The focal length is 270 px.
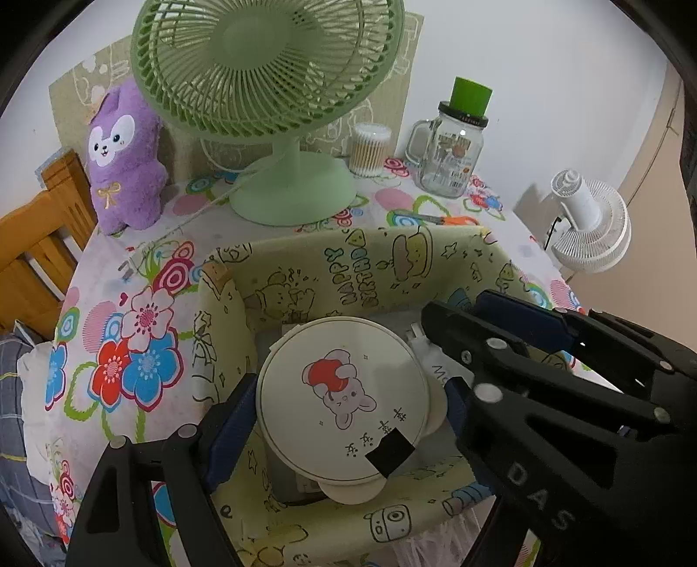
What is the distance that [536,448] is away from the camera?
3.8 centimetres

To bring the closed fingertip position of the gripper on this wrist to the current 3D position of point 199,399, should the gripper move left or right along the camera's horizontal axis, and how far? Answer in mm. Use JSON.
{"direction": "left", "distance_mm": 63}

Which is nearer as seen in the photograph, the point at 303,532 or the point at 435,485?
the point at 303,532

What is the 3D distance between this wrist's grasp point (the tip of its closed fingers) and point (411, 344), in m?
0.075

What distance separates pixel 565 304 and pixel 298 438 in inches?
14.78

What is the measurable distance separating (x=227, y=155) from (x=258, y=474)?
43.2cm

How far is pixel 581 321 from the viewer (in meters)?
0.091

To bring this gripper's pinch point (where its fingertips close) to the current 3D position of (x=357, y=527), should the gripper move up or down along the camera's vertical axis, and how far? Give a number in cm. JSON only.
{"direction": "down", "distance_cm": 4.9}

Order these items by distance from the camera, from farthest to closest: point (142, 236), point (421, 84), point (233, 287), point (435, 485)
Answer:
point (421, 84), point (142, 236), point (233, 287), point (435, 485)

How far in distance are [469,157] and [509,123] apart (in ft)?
0.945

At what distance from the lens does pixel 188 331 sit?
21.3cm

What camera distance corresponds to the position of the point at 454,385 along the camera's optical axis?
104mm

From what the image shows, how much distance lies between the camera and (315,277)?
17.1 centimetres

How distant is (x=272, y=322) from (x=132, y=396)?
0.156 metres

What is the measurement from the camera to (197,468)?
5.9 cm

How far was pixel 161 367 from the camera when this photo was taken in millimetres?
190

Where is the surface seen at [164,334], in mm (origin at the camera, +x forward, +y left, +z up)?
(208, 178, -28)

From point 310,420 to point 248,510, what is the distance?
5.3 centimetres

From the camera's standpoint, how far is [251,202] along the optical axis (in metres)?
0.303

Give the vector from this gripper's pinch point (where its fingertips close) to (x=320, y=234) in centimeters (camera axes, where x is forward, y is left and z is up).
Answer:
(2.2, 1.8, 7.6)

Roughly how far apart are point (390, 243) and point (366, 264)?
22 millimetres

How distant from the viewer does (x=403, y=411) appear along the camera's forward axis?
0.106m

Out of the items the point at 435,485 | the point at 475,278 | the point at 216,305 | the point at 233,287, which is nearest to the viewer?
the point at 435,485

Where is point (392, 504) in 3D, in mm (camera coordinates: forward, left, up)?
(91, -17, -86)

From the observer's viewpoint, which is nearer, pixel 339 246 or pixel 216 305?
pixel 216 305

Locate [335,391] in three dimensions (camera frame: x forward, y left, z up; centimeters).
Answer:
(10.8, 0.7, -3.6)

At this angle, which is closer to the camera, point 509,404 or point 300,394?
point 509,404
